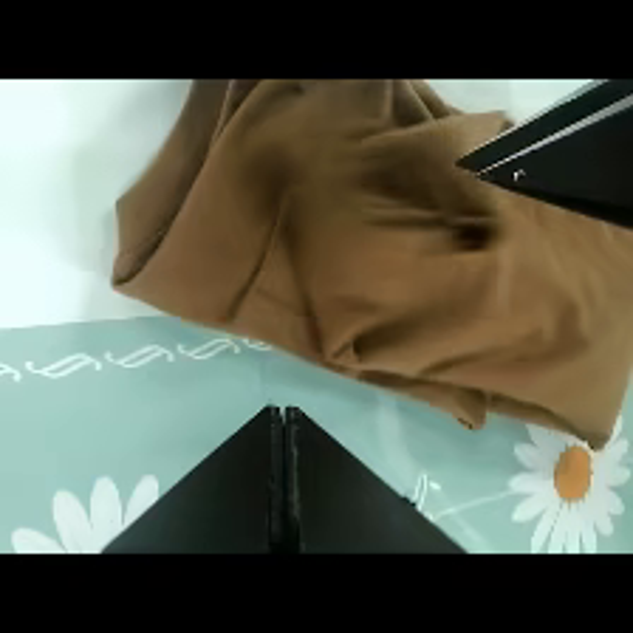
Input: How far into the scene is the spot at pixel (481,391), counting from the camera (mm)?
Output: 414 millimeters
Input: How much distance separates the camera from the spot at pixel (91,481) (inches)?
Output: 12.2 inches
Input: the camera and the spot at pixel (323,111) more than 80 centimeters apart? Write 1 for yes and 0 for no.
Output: 0
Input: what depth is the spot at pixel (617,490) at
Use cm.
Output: 48.8 centimeters
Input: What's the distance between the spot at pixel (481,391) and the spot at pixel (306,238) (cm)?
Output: 14.8 centimeters
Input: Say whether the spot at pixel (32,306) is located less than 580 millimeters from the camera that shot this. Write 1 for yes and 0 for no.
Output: 1
